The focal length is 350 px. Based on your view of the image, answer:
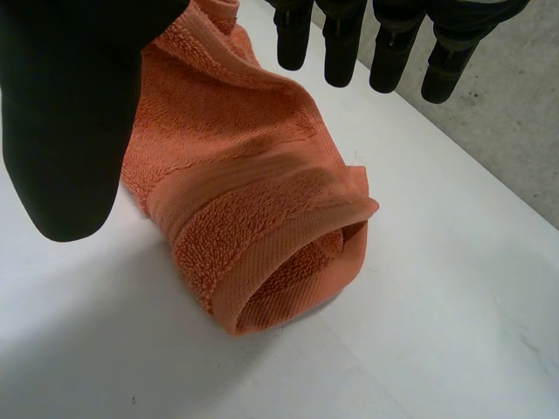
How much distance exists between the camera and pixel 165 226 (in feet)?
0.567

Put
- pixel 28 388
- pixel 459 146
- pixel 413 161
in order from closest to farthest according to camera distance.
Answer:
1. pixel 28 388
2. pixel 413 161
3. pixel 459 146

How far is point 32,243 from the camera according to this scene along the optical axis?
15.3 centimetres

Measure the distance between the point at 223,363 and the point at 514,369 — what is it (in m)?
0.225

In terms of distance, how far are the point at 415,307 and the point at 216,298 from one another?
0.156 meters

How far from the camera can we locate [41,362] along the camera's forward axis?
127mm

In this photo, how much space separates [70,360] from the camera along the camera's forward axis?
131mm

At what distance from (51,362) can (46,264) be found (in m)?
0.043

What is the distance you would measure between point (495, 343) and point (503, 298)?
0.071 metres

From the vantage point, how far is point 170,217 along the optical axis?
6.76 inches

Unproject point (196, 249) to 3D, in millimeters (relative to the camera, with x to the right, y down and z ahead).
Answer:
(-38, 20, 163)

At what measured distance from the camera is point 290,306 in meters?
0.181

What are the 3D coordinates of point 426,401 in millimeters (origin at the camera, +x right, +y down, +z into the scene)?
(85, 111, 193)

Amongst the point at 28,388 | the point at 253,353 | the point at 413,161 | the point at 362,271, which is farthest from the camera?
the point at 413,161

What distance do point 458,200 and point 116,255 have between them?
0.400 m

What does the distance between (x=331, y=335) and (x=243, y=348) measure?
5.5cm

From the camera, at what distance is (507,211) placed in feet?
1.619

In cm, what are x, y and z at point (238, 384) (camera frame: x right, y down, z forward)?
(-1.7, 7.9, 15.3)

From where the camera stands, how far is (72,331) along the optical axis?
138 millimetres

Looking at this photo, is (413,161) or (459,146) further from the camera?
(459,146)

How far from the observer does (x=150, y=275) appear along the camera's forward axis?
16.8cm

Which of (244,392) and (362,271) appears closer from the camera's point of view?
(244,392)
